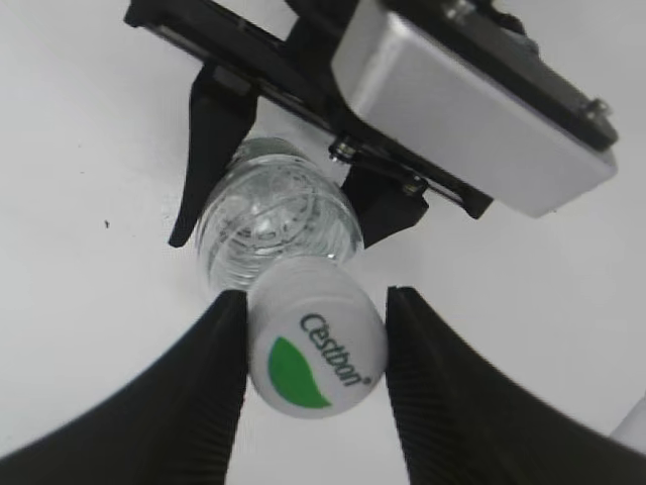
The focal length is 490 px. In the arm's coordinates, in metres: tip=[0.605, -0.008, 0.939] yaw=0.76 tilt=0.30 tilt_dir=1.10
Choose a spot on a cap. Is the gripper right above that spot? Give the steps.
Cap: pixel (315, 352)
Where the gripper would land: (320, 328)
Error right in the image ~ -0.006 m
Error up in the image ~ 0.006 m (measured in the arm's xy plane; from this camera angle, the point appears below the landing spot)
Image right, in the arm's axes = (cos(yaw), sin(yaw)) = (cos(0.76), sin(0.76)) = (0.725, 0.689)
Image up, in the arm's axes = (-sin(yaw), cos(yaw)) = (-0.689, 0.725)
Move = error right * image right + error up * image up = -0.006 * (0.725, 0.689) + 0.006 * (-0.689, 0.725) = (-0.008, 0.000) m
New position = tip + move = (0.605, -0.008) + (-0.008, 0.000) = (0.597, -0.008) m
Length of the move = sqrt((-0.008)**2 + 0.000**2) = 0.008 m
Lined up (within 0.02 m)? 0.008 < 0.02, so yes
